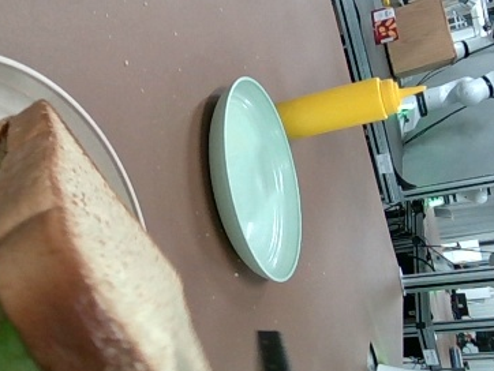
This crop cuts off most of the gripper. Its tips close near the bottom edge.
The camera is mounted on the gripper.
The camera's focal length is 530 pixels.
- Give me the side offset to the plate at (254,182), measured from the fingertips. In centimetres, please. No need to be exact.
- Estimate: 6cm right.
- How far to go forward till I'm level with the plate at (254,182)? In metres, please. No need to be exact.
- 0.39m in the pointing direction.
